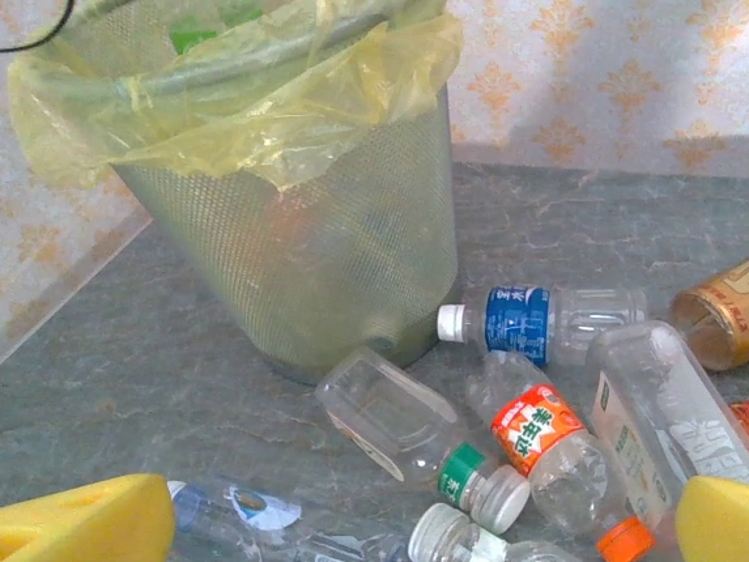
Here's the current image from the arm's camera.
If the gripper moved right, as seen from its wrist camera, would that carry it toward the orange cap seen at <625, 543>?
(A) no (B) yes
B
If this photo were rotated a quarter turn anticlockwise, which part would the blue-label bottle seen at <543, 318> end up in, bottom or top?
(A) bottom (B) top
B
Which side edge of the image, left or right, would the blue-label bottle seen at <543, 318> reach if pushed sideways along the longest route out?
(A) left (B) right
A
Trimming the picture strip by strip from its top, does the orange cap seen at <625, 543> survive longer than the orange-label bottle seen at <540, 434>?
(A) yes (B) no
A
